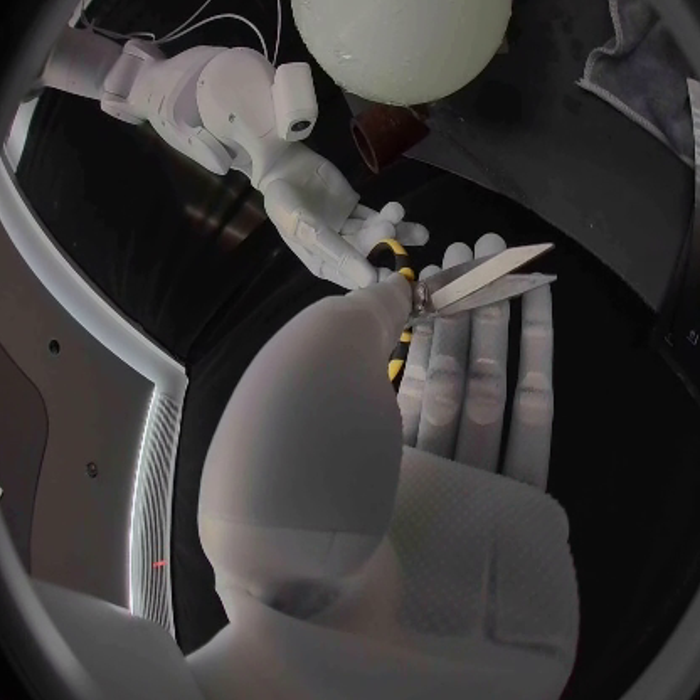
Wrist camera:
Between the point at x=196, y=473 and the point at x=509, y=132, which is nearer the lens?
The point at x=509, y=132

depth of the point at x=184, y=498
0.842 meters

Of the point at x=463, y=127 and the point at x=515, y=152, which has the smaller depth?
The point at x=463, y=127

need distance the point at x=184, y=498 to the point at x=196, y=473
0.142 meters

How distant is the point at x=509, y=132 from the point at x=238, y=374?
1.068 meters

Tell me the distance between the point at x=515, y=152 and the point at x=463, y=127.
0.091 meters

